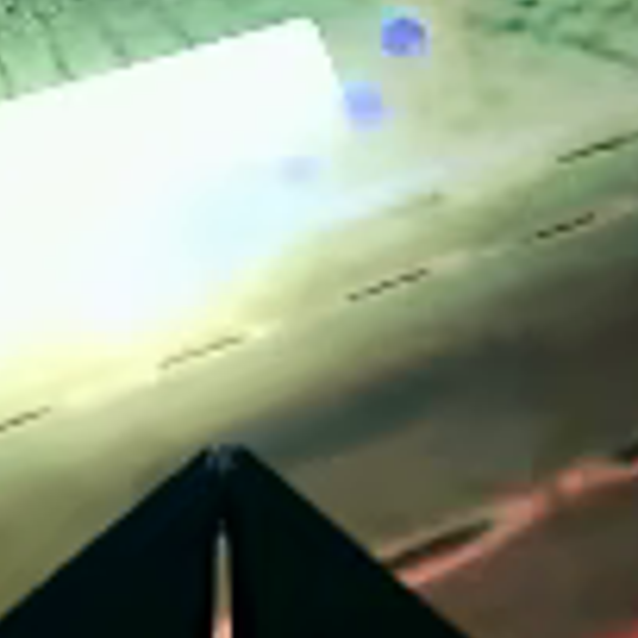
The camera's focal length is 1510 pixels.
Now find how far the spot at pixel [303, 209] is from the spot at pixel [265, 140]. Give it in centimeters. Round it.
3 cm.

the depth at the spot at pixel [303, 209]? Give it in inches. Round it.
22 in.

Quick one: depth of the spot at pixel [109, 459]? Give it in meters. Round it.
0.52 m.

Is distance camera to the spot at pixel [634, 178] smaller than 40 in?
Yes.

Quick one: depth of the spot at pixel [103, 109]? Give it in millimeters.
558 mm.

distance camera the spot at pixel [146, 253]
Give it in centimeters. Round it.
55 cm.

